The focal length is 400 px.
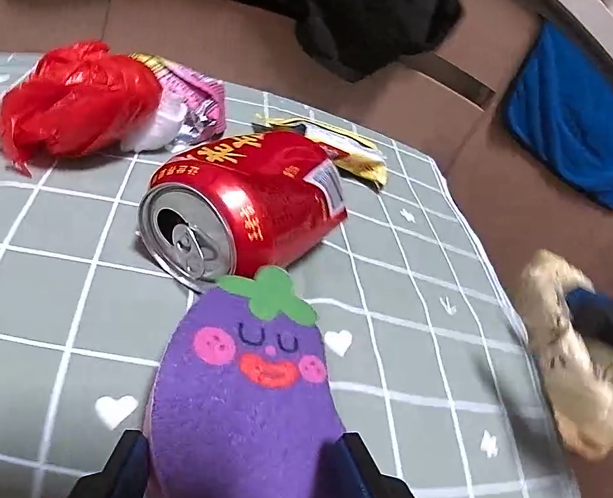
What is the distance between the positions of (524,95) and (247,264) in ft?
1.49

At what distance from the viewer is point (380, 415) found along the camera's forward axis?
17.3 cm

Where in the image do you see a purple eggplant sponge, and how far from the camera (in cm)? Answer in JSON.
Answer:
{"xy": [245, 409], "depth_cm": 11.3}

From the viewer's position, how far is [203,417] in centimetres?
10.5

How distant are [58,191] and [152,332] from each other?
11.0 centimetres

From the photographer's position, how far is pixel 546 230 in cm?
59.0

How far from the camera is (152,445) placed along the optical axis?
0.09 meters

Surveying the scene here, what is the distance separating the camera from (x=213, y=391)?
0.370 feet

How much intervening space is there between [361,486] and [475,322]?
0.21 m

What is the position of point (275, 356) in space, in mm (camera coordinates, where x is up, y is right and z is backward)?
(-36, -10, -131)

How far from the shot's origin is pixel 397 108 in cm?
45.4

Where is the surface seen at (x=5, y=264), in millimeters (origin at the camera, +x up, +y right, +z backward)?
(0, -136, -147)

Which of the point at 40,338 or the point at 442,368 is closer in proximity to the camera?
the point at 40,338

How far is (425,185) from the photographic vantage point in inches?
15.92

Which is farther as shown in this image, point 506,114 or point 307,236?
point 506,114

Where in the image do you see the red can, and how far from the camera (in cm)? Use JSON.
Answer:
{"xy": [245, 206], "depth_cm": 16.3}

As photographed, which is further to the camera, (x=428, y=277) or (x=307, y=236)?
(x=428, y=277)

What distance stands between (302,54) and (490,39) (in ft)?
0.73

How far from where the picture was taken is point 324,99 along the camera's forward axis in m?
0.44
